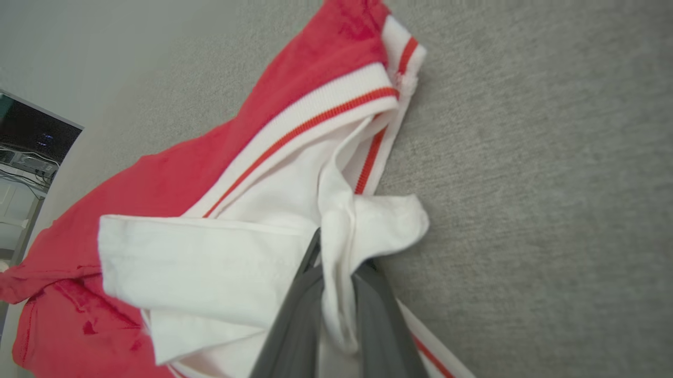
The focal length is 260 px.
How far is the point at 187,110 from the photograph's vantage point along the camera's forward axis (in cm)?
17.0

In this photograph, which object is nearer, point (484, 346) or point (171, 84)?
point (484, 346)

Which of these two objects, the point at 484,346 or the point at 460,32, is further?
the point at 460,32

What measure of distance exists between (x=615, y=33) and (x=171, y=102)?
0.771 feet

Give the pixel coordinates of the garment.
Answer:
(210,252)

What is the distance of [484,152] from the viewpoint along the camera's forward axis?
0.073m

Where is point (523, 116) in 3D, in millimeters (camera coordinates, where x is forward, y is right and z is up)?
(70, 52, 26)

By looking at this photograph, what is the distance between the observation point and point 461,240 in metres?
0.073

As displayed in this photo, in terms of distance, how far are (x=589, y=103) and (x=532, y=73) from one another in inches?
0.66

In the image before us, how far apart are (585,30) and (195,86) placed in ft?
0.654

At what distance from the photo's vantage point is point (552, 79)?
69mm

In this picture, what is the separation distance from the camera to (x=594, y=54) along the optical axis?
65 mm

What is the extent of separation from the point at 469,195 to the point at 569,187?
2.2cm

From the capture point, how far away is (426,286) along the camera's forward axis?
0.076m

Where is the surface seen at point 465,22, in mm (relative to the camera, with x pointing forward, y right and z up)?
(86, 44, 64)

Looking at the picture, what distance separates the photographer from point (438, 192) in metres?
0.079

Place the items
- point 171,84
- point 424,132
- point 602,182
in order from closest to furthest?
point 602,182
point 424,132
point 171,84

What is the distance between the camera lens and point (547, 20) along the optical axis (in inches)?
2.89
